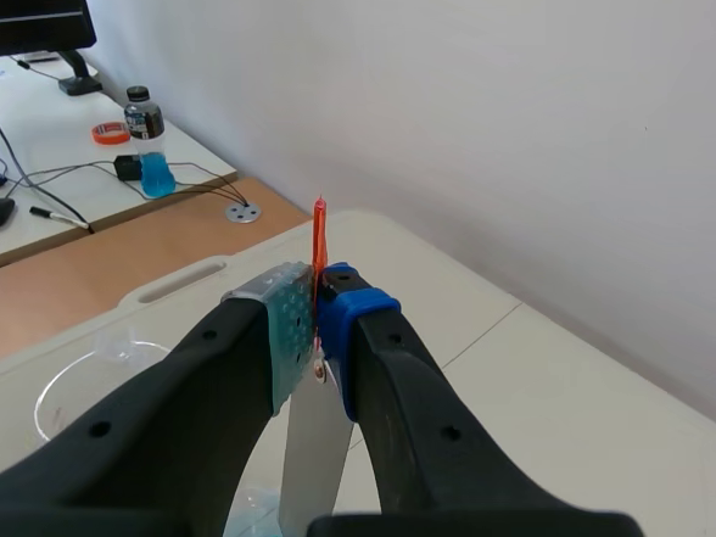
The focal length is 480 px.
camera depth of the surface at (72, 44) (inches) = 48
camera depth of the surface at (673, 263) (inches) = 21
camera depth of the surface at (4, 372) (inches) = 17
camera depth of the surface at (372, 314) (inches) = 4
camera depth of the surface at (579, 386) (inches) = 18
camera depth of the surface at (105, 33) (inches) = 55
